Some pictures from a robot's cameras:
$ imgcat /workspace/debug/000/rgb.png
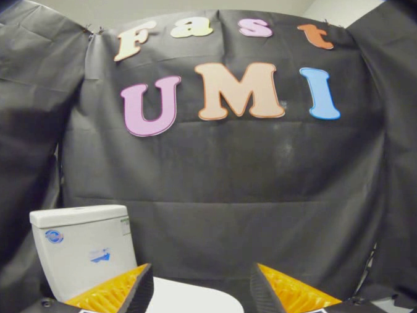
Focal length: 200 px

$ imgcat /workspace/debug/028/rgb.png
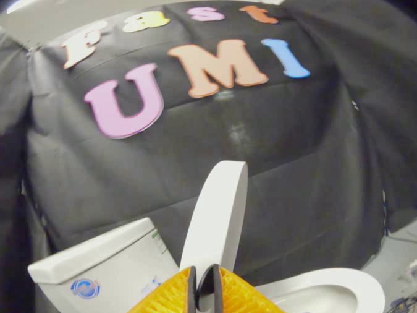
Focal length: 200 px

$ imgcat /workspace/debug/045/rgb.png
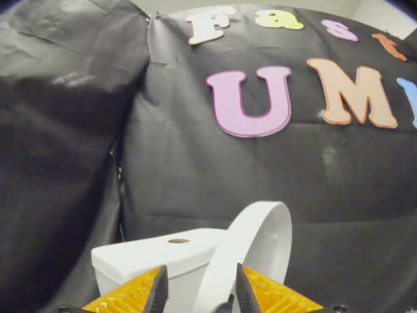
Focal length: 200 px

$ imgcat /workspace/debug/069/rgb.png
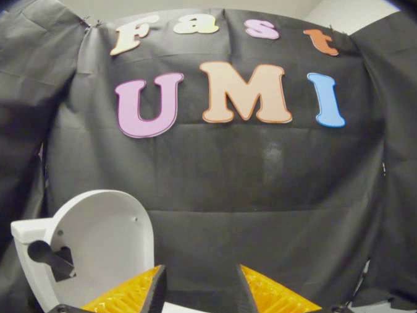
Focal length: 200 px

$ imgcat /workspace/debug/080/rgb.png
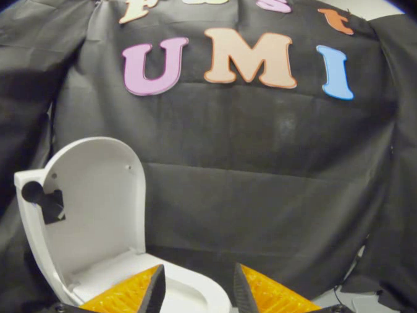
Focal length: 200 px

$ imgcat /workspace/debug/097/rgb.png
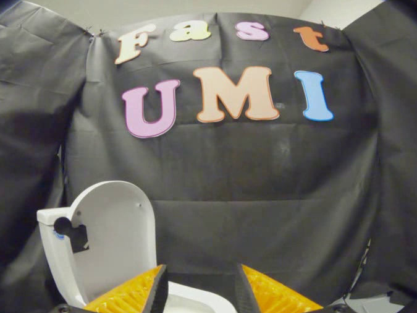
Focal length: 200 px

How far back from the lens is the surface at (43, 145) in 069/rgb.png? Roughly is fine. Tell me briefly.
The depth of the surface at (43, 145) in 069/rgb.png is 73 centimeters.
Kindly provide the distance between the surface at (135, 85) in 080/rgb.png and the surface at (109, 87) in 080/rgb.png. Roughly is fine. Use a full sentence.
The straight-line distance between the surface at (135, 85) in 080/rgb.png and the surface at (109, 87) in 080/rgb.png is 15 centimeters.
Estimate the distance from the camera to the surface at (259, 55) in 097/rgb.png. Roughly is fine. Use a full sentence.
The surface at (259, 55) in 097/rgb.png appears at a camera distance of 86 centimeters.
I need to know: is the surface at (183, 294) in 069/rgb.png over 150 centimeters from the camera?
Nope.
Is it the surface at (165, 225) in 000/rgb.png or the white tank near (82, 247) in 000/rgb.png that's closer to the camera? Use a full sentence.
Between the surface at (165, 225) in 000/rgb.png and the white tank near (82, 247) in 000/rgb.png, the one that comes first in depth is the white tank near (82, 247) in 000/rgb.png.
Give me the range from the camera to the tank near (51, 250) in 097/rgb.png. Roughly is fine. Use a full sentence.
From the lens, the tank near (51, 250) in 097/rgb.png is about 40 centimeters away.
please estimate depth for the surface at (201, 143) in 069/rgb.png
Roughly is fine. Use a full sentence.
The camera sees the surface at (201, 143) in 069/rgb.png at a depth of 76 centimeters.
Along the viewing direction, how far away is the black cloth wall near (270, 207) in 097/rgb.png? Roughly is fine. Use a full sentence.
The black cloth wall near (270, 207) in 097/rgb.png sits 80 centimeters from the camera.
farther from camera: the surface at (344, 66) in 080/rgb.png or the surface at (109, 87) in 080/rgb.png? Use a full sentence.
Seen from the camera, of the surface at (344, 66) in 080/rgb.png and the surface at (109, 87) in 080/rgb.png the further one is the surface at (109, 87) in 080/rgb.png.
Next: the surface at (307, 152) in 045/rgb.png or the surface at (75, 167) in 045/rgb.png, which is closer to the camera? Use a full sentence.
Of the surface at (307, 152) in 045/rgb.png and the surface at (75, 167) in 045/rgb.png, the shallower in depth is the surface at (75, 167) in 045/rgb.png.
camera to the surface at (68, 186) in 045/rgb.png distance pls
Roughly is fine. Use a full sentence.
From where the picture was taken, the surface at (68, 186) in 045/rgb.png is about 48 centimeters away.
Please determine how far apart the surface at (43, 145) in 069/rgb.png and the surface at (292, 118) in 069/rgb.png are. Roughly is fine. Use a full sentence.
As the crow flies, the surface at (43, 145) in 069/rgb.png to the surface at (292, 118) in 069/rgb.png is 110 centimeters.
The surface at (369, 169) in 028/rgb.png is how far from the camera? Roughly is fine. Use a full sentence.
From where the picture was taken, the surface at (369, 169) in 028/rgb.png is about 78 centimeters away.
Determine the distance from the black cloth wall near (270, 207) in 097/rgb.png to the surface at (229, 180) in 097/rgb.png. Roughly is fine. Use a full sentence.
The segment joining the black cloth wall near (270, 207) in 097/rgb.png and the surface at (229, 180) in 097/rgb.png has a length of 22 centimeters.
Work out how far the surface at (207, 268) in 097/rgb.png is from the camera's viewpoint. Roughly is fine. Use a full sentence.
The surface at (207, 268) in 097/rgb.png lies at roughly 78 centimeters from the camera.
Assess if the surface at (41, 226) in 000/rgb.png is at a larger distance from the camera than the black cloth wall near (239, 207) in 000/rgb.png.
Nope.
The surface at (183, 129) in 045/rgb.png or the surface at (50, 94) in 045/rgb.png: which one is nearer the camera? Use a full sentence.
When the surface at (183, 129) in 045/rgb.png and the surface at (50, 94) in 045/rgb.png are compared by distance to the camera, the closer is the surface at (50, 94) in 045/rgb.png.
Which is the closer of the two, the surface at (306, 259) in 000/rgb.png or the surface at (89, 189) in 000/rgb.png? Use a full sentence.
Between the surface at (89, 189) in 000/rgb.png and the surface at (306, 259) in 000/rgb.png, the nearer to the camera turns out to be the surface at (306, 259) in 000/rgb.png.
